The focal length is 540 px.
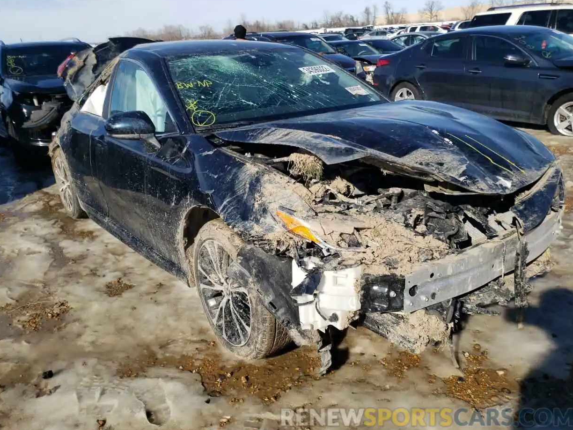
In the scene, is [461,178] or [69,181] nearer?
[461,178]

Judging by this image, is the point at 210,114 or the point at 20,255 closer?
the point at 210,114

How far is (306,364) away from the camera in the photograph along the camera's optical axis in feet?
10.3

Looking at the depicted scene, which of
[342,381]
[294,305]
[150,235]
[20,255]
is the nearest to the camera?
[294,305]

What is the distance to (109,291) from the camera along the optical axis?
4.14 meters

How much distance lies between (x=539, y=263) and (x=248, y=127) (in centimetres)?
194

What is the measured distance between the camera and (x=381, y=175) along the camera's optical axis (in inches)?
124

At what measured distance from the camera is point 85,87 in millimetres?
6448

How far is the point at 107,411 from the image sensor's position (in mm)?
2796

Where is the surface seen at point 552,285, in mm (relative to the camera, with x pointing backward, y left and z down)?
(-3860, -1915, 504)

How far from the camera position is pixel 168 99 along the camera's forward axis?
11.4 feet

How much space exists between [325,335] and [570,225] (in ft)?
10.7

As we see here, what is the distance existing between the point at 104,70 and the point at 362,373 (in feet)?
11.0

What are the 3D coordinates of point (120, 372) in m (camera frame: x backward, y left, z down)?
(-3.13, 0.97, 0.92)

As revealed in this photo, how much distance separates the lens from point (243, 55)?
13.3 feet

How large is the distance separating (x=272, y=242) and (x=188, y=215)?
858 millimetres

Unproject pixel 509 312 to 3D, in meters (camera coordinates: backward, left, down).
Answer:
(-3.58, -1.49, 0.65)

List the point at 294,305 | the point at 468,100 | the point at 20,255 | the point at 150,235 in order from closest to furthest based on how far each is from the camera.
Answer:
1. the point at 294,305
2. the point at 150,235
3. the point at 20,255
4. the point at 468,100

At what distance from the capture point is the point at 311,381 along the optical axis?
117 inches

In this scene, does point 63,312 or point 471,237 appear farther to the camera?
point 63,312

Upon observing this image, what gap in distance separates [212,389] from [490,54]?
7.77m

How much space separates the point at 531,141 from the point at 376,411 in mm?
2020

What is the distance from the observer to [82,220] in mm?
5750
